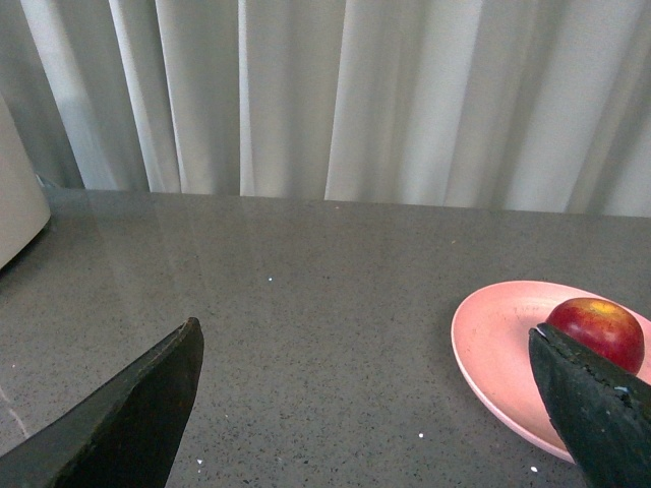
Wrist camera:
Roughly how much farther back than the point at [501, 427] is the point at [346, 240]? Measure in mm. 270 mm
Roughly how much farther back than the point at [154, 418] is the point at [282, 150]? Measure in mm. 607 mm
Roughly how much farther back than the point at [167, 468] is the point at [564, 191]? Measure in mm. 592 mm
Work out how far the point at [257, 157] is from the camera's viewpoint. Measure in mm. 689 mm
